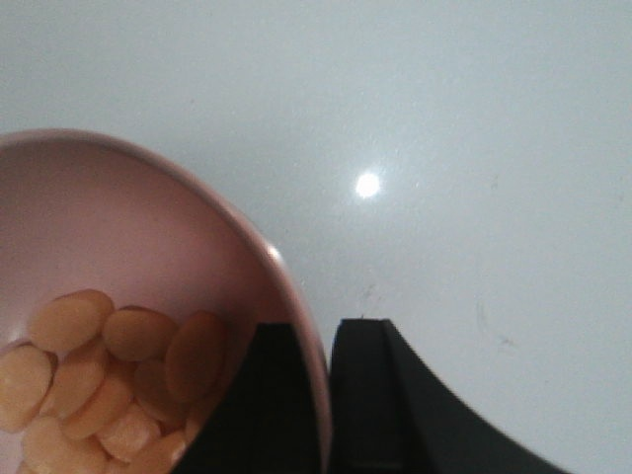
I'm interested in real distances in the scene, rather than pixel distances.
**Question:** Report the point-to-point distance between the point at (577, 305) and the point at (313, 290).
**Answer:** 0.170 m.

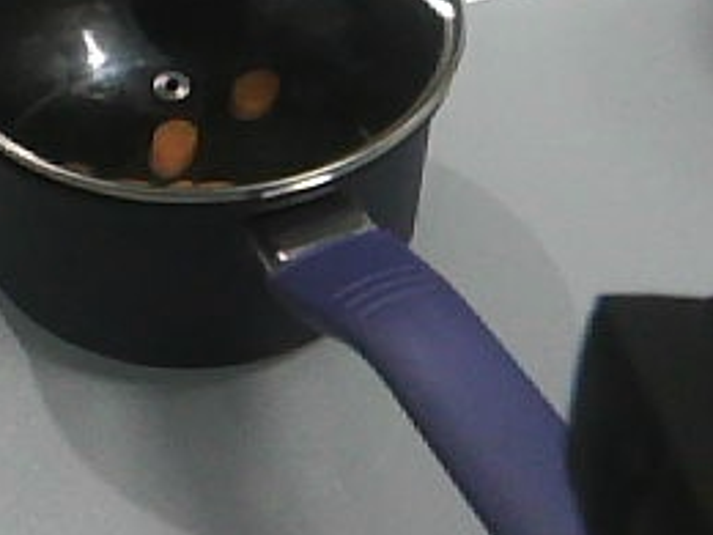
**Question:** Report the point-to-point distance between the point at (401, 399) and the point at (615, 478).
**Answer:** 0.221 m.

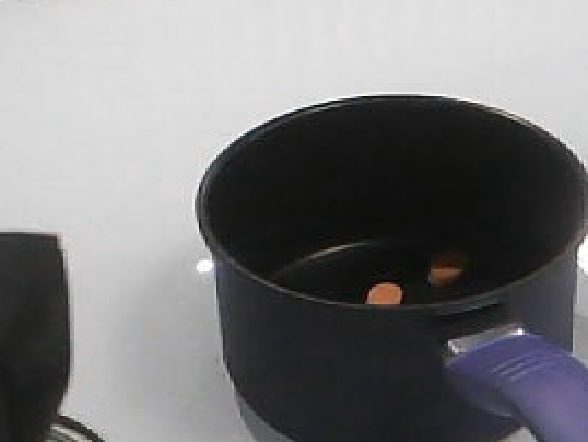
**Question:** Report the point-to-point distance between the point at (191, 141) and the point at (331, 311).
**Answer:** 0.303 m.

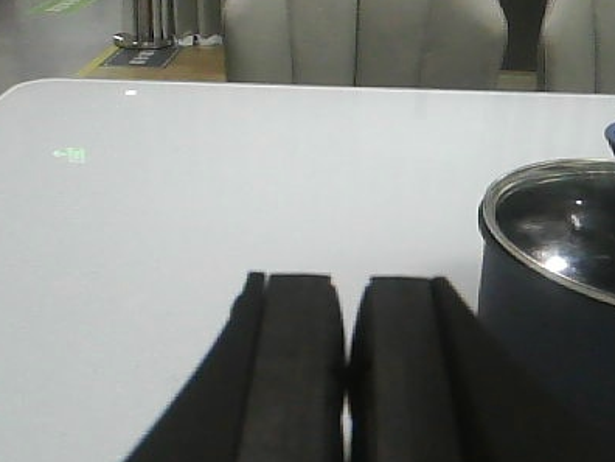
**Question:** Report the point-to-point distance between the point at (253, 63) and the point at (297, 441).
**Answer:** 1.206 m.

